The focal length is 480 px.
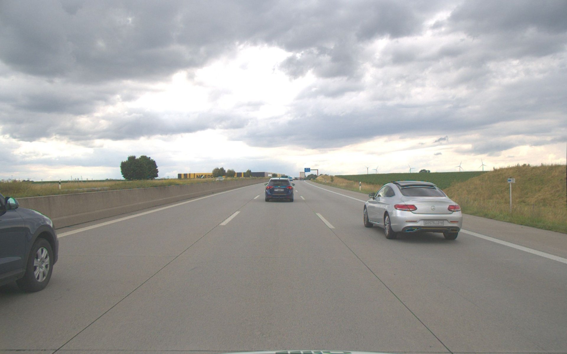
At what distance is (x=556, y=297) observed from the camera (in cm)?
623

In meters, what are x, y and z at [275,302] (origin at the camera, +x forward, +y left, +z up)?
(5.81, 0.15, -1.49)

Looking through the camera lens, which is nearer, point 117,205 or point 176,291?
point 176,291

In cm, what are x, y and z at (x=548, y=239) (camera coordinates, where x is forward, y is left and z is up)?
(1207, -658, -158)

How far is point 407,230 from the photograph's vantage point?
419 inches

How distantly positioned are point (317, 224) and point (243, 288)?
30.2 ft

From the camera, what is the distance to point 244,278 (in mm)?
7196

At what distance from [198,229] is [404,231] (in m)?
5.89

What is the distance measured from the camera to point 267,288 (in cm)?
658

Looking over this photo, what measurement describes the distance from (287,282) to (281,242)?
13.9 feet

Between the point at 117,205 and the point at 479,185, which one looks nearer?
the point at 117,205

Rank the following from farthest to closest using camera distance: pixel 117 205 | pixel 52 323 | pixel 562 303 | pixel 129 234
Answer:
pixel 117 205
pixel 129 234
pixel 562 303
pixel 52 323

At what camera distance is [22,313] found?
530 cm

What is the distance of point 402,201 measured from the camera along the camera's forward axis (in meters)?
11.2

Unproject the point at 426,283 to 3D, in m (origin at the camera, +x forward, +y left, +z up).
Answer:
(6.99, -2.03, -1.53)

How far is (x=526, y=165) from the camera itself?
2379 inches

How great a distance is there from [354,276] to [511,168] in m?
61.8

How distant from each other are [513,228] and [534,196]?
3695cm

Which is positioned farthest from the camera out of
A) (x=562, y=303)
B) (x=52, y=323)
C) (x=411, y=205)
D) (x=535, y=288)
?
(x=411, y=205)

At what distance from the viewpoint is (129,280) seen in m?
6.96

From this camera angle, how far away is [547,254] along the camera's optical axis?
9.77 meters

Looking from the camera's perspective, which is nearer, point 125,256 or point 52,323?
point 52,323

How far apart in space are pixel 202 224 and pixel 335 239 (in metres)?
5.23
